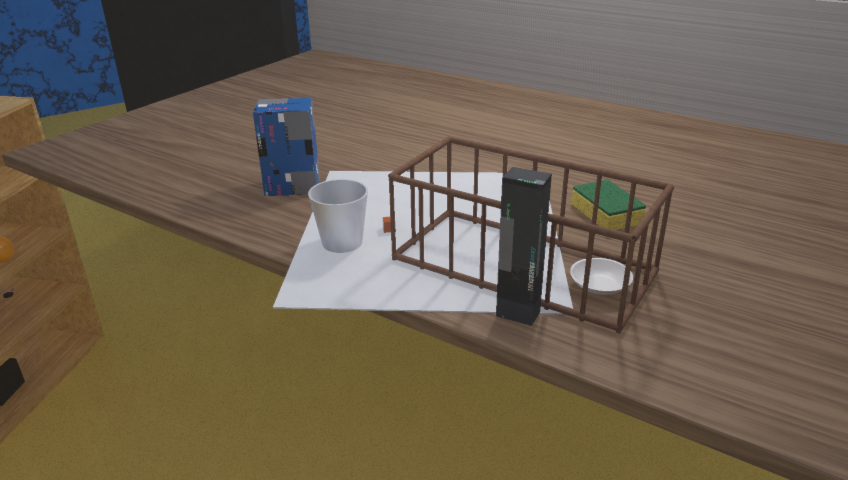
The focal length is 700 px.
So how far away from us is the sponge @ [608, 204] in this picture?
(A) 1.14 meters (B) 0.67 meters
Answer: A
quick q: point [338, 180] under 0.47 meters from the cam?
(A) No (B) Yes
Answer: A
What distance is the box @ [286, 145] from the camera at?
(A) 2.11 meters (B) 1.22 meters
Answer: B
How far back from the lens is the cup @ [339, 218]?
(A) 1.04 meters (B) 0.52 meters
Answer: A
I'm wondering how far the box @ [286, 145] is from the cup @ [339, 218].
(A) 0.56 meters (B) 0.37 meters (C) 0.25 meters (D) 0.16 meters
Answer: C
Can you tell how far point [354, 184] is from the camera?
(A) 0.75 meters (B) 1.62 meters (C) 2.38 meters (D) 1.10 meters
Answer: D
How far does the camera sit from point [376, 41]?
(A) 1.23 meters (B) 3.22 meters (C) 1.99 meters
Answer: C
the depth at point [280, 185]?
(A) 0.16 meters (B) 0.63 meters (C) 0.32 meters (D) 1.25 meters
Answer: D
